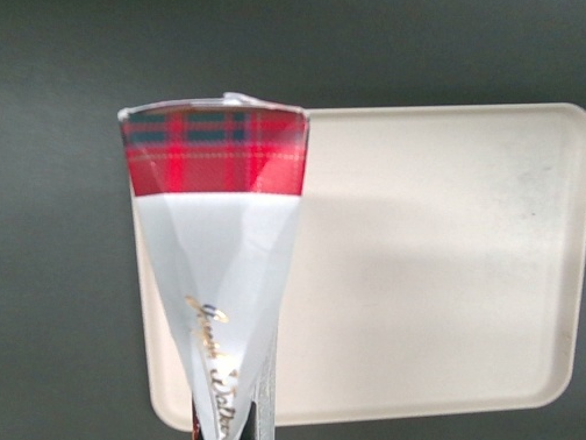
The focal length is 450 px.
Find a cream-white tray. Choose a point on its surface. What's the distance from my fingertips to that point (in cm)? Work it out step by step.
Where the fingertips would meet: at (226, 421), depth ~ 16.3 cm
Cream-white tray: at (431, 303), depth ~ 39.6 cm
Ahead = object depth - fingertip depth = 39.6 - 16.3 = 23.3 cm
Right of the fingertips ~ 16.3 cm
Down from the fingertips ~ -3.0 cm
Total distance = sqrt(ahead**2 + right**2 + down**2) = sqrt(23.3**2 + 16.3**2 + (-3.0)**2) = 28.6 cm
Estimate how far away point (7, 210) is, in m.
0.360
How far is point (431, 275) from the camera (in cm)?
39.1
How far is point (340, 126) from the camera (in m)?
0.361
